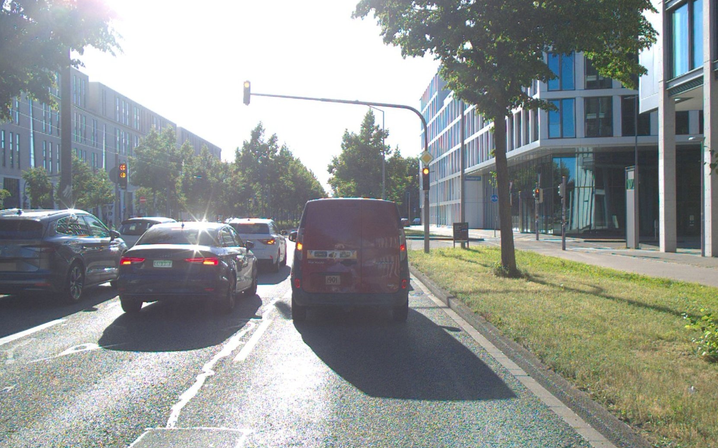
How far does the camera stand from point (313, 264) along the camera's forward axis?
9.92 m

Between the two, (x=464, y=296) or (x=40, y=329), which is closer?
(x=40, y=329)

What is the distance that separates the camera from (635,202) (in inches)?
1410

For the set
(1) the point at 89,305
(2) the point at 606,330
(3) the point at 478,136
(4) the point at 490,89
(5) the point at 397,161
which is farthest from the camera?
(3) the point at 478,136

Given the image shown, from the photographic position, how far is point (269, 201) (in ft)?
256

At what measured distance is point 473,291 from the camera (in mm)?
13054

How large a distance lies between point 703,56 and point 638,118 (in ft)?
79.3

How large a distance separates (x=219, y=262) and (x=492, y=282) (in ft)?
20.7

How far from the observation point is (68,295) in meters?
12.1

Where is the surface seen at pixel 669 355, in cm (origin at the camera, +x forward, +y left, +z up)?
(735, -327, -132)

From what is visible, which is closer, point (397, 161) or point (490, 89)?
point (490, 89)

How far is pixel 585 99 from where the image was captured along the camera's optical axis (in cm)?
5228

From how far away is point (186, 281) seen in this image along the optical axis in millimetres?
10365

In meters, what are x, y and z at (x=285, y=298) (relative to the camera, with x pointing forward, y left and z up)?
(13.23, 1.40, -1.35)

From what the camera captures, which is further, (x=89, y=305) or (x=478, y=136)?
(x=478, y=136)

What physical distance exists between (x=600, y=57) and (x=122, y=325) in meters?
11.6

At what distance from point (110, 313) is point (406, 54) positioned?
834 centimetres

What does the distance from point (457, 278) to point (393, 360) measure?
8.40m

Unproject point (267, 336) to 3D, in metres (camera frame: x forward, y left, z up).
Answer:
(9.01, 1.18, -1.38)

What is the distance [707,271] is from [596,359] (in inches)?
639

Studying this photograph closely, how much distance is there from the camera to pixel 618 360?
6.75 m

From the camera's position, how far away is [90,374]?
6.84 metres

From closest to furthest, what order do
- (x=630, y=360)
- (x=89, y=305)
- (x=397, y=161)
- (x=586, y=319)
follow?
1. (x=630, y=360)
2. (x=586, y=319)
3. (x=89, y=305)
4. (x=397, y=161)
